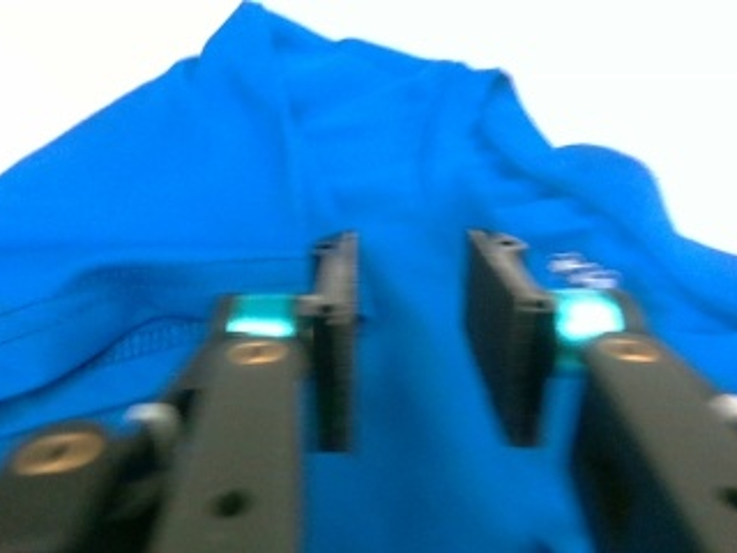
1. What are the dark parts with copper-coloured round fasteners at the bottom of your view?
They are the fingers of the gripper.
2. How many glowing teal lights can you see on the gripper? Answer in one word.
Two
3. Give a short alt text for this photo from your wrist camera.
Gripper above rumpled blue fabric
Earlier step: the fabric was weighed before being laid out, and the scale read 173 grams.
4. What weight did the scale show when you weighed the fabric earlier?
The scale showed 173 grams.
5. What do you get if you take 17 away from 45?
Taking 17 away from 45 leaves 28.
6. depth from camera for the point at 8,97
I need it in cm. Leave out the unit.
18.2
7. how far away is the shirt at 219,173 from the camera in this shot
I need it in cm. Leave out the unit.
15.3
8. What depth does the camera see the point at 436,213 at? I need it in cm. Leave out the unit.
14.9
